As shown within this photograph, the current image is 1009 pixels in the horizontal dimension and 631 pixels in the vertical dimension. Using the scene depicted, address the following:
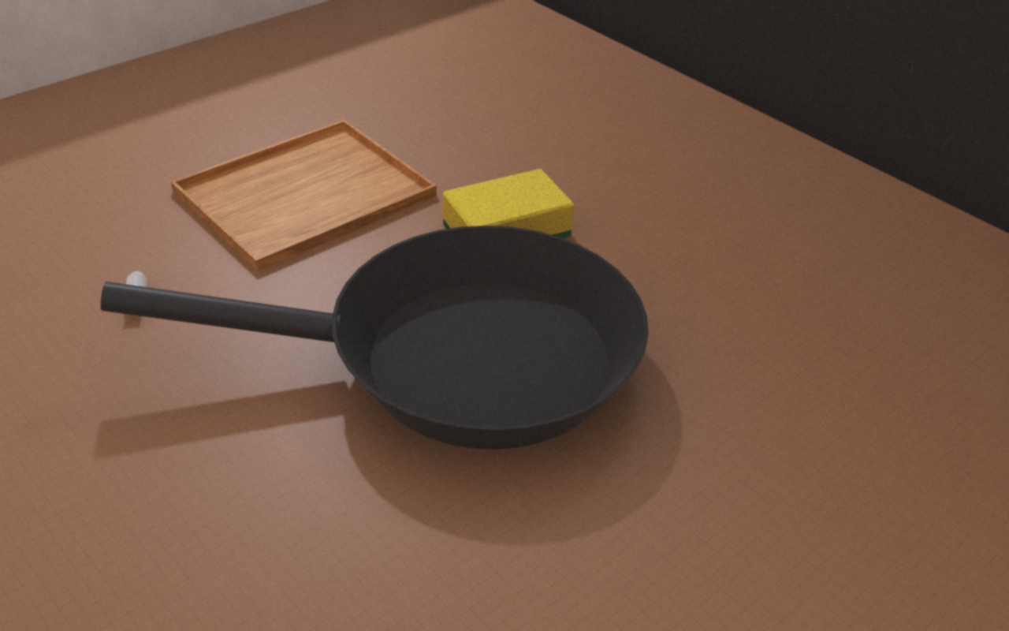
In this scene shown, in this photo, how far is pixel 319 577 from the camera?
0.682m

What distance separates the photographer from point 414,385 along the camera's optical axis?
2.675ft

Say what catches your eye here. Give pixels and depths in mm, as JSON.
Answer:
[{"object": "sponge", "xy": [511, 204], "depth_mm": 951}, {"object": "pan", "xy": [459, 331], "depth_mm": 865}]

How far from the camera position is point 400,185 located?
40.51 inches

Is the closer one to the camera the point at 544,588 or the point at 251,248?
the point at 544,588

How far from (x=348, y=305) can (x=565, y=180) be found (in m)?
0.310

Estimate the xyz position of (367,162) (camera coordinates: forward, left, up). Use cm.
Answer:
(106.0, 13.5, 15.1)

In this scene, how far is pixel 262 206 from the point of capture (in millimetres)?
995

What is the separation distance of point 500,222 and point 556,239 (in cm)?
6.0

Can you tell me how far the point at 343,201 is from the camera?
100.5 cm

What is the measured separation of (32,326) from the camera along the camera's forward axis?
860 millimetres

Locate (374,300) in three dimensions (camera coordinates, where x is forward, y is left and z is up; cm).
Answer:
(86.4, 10.5, 1.2)

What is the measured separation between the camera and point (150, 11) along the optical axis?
1203 mm

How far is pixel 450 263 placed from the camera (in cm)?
90.6

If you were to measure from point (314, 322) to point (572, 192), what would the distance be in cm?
33.4

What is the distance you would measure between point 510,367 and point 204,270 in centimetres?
28.8

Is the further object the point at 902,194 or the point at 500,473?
the point at 902,194

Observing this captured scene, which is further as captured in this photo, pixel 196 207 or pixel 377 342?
pixel 196 207
